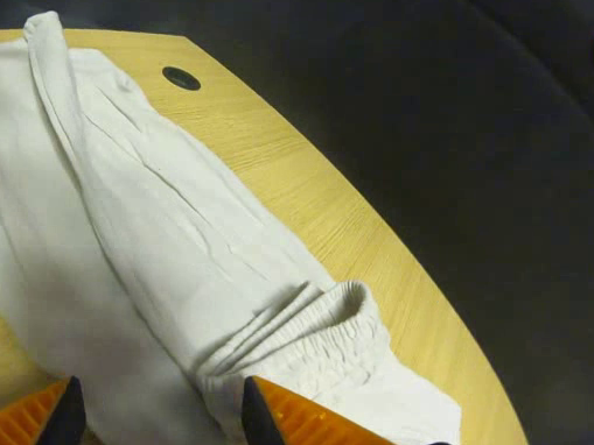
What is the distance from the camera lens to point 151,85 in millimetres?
408

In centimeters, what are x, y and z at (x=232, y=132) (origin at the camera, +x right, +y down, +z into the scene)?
(-7.4, -12.5, 44.2)

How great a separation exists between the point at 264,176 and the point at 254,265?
0.161 metres

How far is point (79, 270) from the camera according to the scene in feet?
0.620

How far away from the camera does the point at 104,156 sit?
258 millimetres

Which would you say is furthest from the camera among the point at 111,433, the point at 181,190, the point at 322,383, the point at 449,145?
the point at 449,145

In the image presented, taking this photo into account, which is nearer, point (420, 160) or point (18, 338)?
point (18, 338)

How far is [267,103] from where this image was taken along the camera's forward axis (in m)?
0.578

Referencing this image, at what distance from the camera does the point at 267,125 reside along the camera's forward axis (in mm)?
518

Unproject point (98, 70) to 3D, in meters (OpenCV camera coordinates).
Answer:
(-0.211, -0.203, 0.351)

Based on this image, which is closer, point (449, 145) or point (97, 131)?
point (97, 131)

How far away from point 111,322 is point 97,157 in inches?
5.86

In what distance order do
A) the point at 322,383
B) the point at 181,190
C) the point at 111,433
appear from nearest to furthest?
the point at 111,433
the point at 322,383
the point at 181,190

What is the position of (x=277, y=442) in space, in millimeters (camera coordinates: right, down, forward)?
(0, 79, 103)

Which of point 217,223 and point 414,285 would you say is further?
point 414,285

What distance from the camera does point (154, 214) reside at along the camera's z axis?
0.249 meters

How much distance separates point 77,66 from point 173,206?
9.61 inches

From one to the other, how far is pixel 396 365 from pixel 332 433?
23.0 cm

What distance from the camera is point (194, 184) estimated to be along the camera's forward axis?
0.302 metres

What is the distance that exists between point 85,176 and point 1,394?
171 millimetres

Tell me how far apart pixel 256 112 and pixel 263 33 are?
0.151m

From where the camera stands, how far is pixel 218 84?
524 millimetres

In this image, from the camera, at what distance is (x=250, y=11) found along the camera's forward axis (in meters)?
0.504
